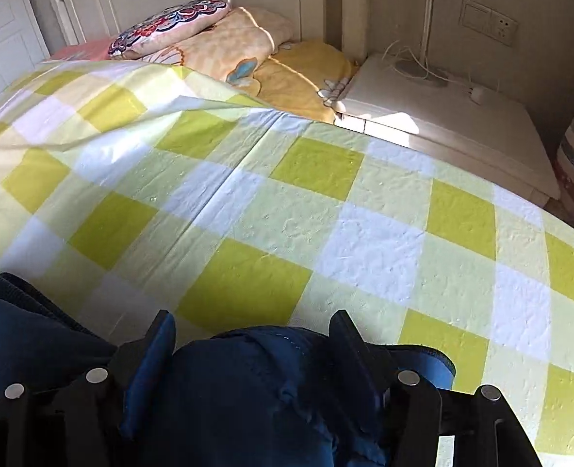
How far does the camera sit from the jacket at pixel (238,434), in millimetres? 77 mm or so.
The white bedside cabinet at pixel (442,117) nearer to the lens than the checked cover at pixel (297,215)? no
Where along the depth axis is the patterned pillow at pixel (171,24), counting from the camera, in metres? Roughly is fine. 0.58 m.
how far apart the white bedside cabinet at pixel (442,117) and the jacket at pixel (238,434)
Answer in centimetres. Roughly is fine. It comes to 64 cm.
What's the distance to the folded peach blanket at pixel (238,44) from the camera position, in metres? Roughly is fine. 0.63 m from the camera.
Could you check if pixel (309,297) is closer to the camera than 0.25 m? yes
